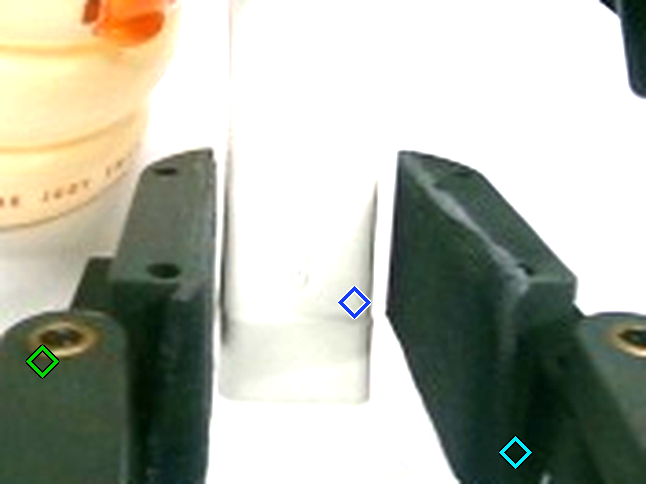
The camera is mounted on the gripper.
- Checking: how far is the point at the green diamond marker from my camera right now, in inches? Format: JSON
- {"answer_in": 2.6}
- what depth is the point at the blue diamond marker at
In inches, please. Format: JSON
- {"answer_in": 3.8}
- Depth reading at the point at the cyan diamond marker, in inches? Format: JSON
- {"answer_in": 3.1}
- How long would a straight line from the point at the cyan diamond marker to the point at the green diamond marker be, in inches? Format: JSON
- {"answer_in": 1.8}
